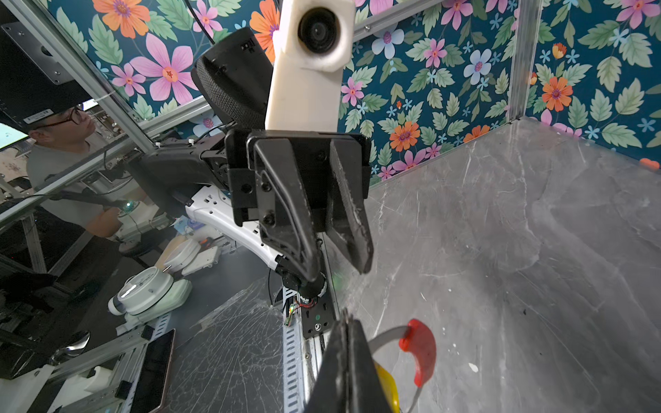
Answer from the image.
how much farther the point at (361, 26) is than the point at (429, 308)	108 mm
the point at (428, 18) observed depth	586 mm
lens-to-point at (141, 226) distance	1039 mm
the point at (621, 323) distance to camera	334 mm
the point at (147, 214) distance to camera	1046 mm
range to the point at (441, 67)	659 mm
